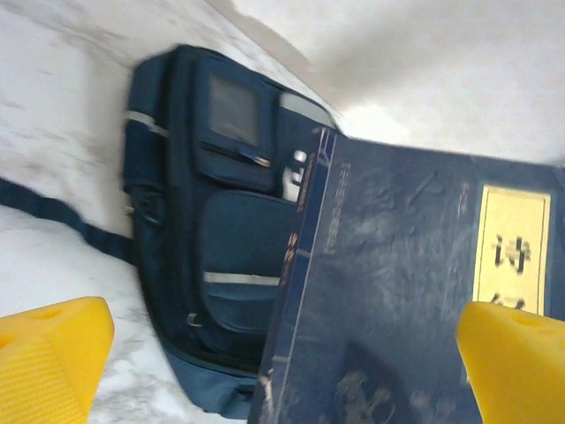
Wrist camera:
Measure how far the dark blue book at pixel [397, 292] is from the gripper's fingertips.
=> 9.0 centimetres
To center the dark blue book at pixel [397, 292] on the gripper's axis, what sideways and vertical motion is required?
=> right: 5.4 centimetres and down: 4.4 centimetres
